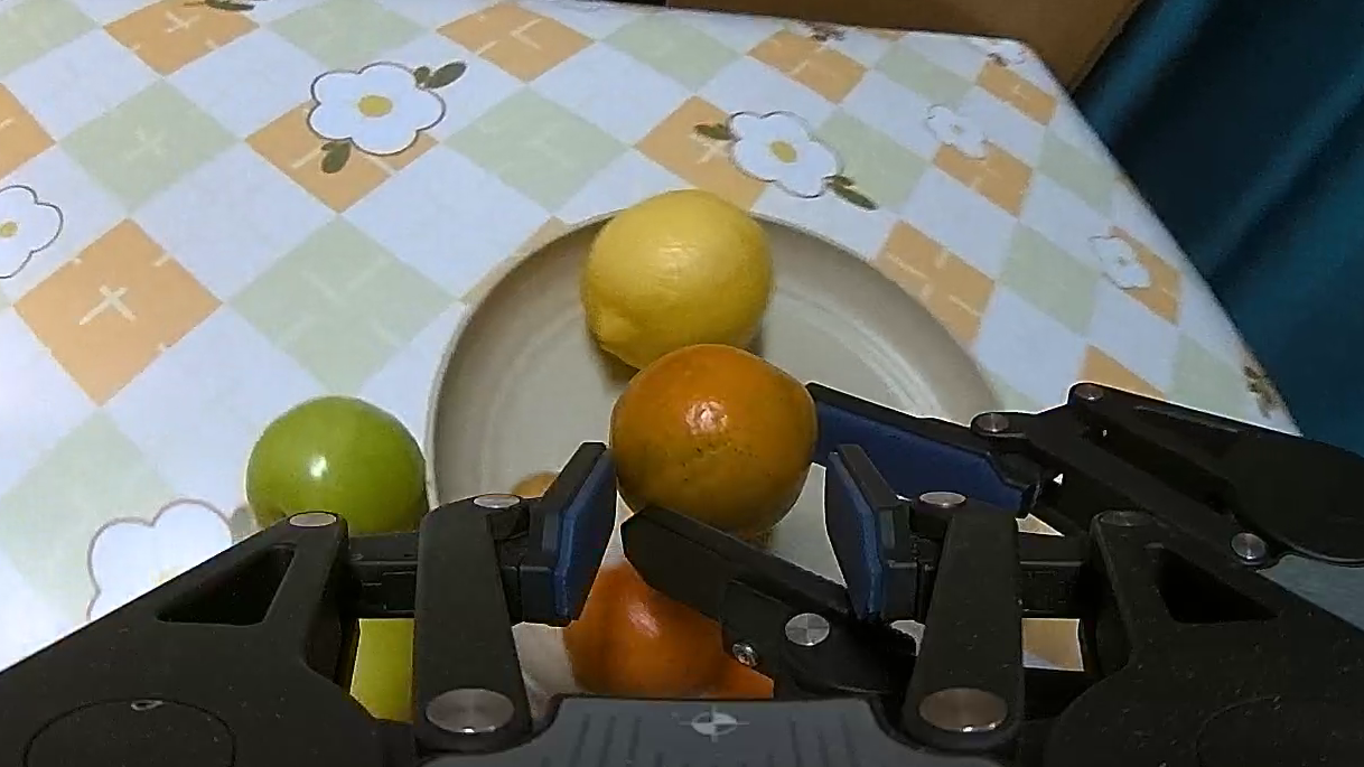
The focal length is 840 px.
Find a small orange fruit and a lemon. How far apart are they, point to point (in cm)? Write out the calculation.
Small orange fruit: at (646, 632), depth ≈ 19.0 cm
Lemon: at (681, 276), depth ≈ 24.4 cm
Difference in the image plane ≈ 8.6 cm
Depth difference = 24.4 - 19.0 = 5.4 cm
Straight-line distance = √(difference in the image plane² + depth difference²) = √(8.6² + 5.4²) = 10.2 cm
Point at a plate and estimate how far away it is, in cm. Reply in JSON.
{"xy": [513, 359], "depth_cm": 25.1}
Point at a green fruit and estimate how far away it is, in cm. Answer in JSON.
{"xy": [330, 464], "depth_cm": 18.0}
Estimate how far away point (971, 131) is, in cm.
45.6
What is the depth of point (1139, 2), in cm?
54.8
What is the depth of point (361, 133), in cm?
30.4
